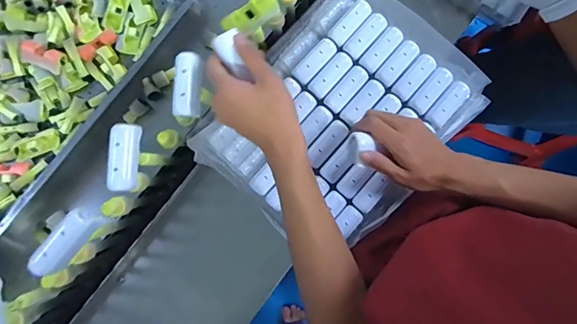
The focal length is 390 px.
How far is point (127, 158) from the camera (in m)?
0.45
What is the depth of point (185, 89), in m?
0.46
